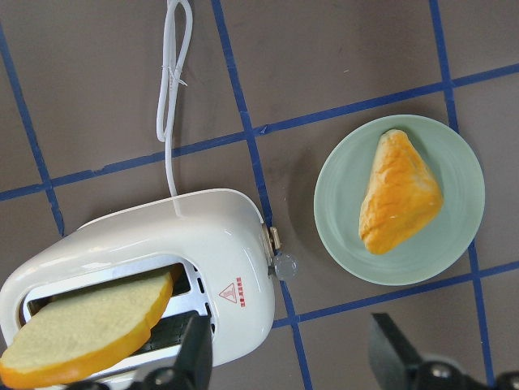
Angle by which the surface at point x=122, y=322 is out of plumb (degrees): 8
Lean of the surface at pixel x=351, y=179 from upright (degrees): 84
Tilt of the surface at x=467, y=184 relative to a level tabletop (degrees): 23
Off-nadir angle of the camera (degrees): 10
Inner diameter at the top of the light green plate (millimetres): 193
